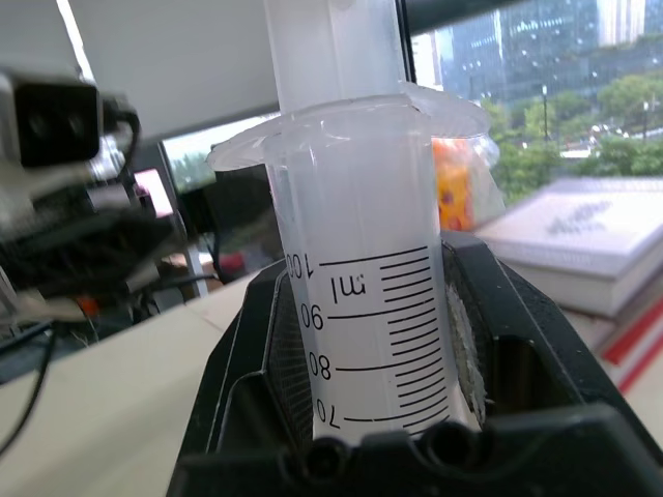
From where the picture was taken, the barrel at (x=363, y=312) is about 79 mm away.
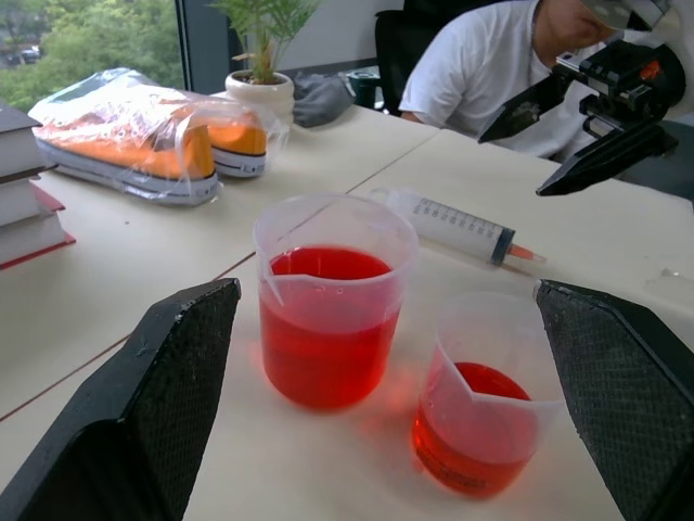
From where the picture was taken, the person at (x=477, y=65) is about 896 mm away.
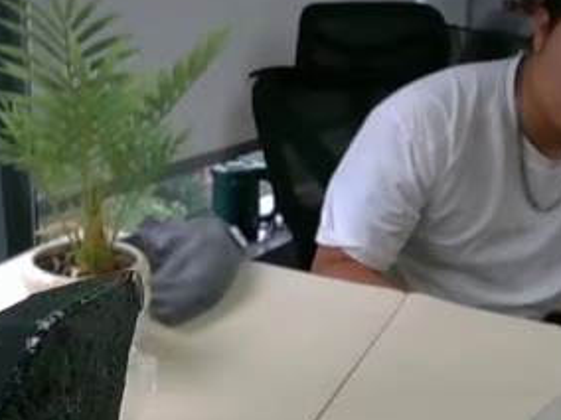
From where the picture was taken, the person at (x=532, y=182) is about 1005 mm away.
